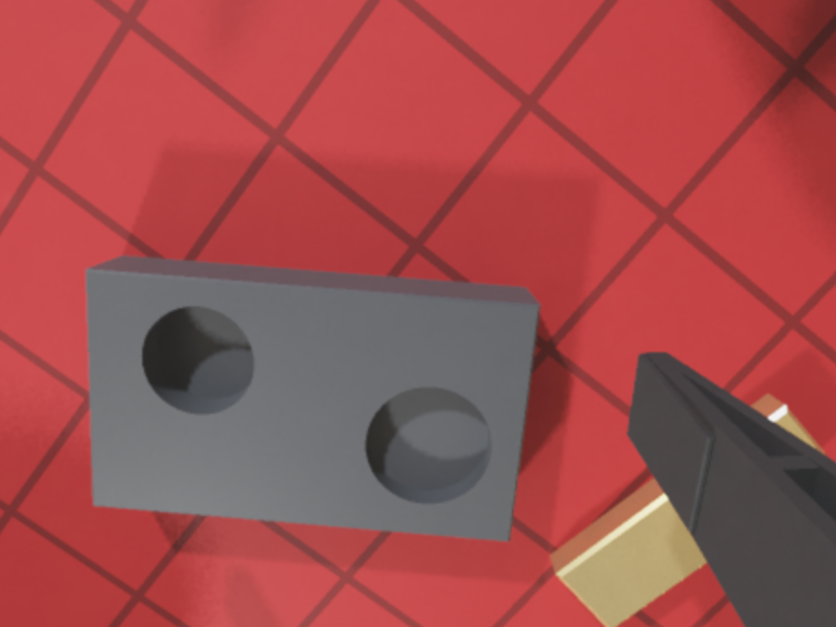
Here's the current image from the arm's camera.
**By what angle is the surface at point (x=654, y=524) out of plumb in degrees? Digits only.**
90

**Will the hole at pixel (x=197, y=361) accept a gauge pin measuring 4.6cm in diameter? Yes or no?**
no

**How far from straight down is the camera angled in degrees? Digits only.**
14

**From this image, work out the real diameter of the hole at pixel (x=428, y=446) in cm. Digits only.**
2.4

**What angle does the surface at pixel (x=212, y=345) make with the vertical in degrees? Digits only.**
90

